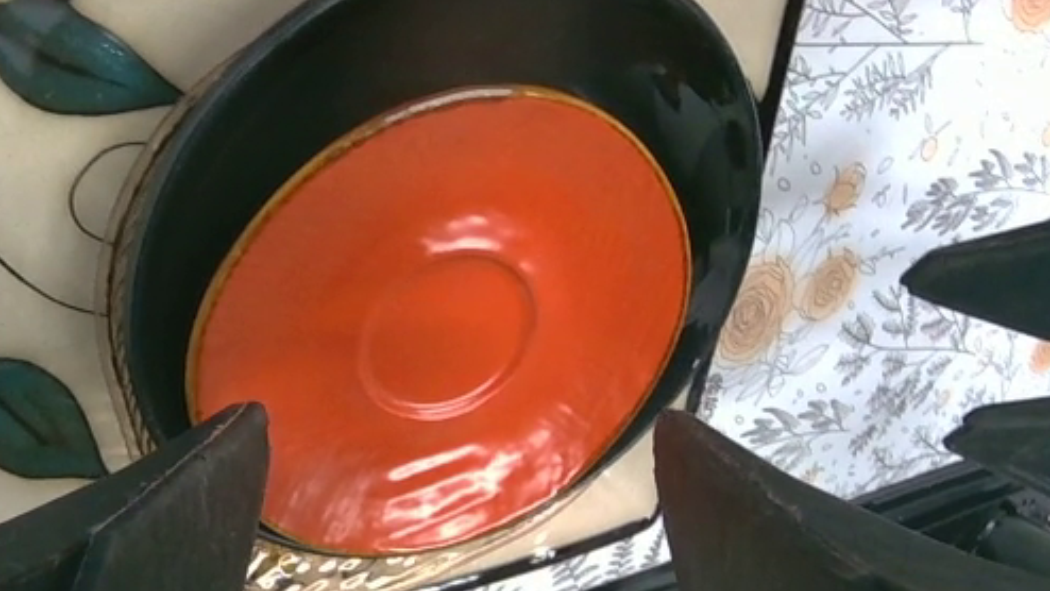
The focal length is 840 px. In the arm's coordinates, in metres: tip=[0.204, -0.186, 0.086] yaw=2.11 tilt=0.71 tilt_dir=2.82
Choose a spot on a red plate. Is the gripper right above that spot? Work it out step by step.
Red plate: pixel (447, 309)
Going straight down, the gripper lands at: (364, 347)
Gap right in the picture ≈ 0.020 m
Gap up in the picture ≈ 0.004 m
Picture right, in the arm's axes = (cos(yaw), sin(yaw)) = (cos(2.11), sin(2.11)) = (-0.513, 0.858)
Picture up, in the arm's axes = (-sin(yaw), cos(yaw)) = (-0.858, -0.513)
Move = gap right × picture right + gap up × picture up = 0.020 × (-0.513, 0.858) + 0.004 × (-0.858, -0.513) = (-0.014, 0.015) m
Target = tip + move = (0.204, -0.186) + (-0.014, 0.015) = (0.190, -0.171) m
Length of the move = √((-0.014)² + 0.015²) = 0.021 m
Lined up (within 0.02 m)? 0.021 ≥ 0.02, so no
